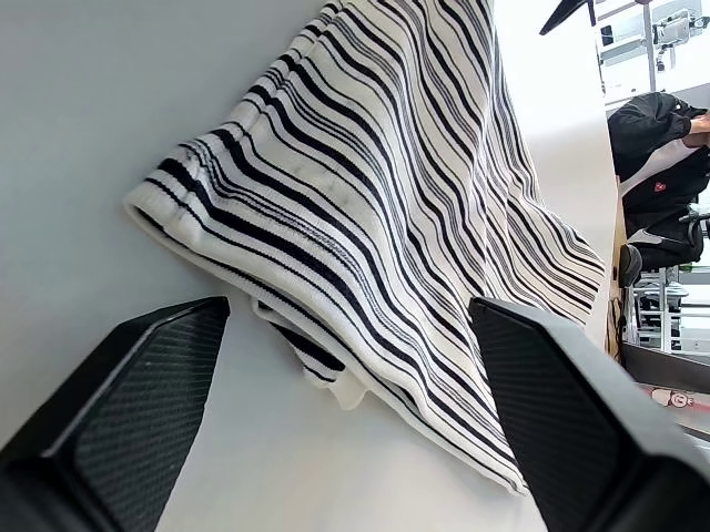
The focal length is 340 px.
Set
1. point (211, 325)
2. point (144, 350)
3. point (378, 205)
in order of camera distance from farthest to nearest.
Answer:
point (378, 205) > point (211, 325) > point (144, 350)

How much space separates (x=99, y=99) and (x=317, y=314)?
0.08 metres

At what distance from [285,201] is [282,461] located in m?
0.08

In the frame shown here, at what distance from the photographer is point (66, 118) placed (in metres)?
0.08

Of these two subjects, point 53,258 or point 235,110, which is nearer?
point 53,258

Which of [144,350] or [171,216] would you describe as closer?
[144,350]

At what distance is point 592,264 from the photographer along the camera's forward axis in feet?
0.86

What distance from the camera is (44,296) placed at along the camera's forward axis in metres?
0.07

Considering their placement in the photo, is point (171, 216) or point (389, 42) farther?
point (389, 42)

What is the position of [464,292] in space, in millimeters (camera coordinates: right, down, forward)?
(58, 3, 174)

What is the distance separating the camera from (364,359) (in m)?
0.12

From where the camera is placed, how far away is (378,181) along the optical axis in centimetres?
11.7

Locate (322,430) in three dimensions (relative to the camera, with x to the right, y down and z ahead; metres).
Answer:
(-0.011, 0.053, 0.123)

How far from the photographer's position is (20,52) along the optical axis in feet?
0.23

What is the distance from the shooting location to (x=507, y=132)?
0.22 meters

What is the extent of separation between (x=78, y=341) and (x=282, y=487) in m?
0.07

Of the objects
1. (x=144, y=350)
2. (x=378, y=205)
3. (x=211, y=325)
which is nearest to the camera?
(x=144, y=350)

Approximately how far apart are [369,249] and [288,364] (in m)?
0.05

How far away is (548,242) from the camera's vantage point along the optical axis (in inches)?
9.78

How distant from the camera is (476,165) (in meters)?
0.18

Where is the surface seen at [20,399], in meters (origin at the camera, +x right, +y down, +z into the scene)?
(-0.071, 0.024, 0.071)

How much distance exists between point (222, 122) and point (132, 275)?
0.161ft

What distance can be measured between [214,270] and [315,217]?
3.1 centimetres
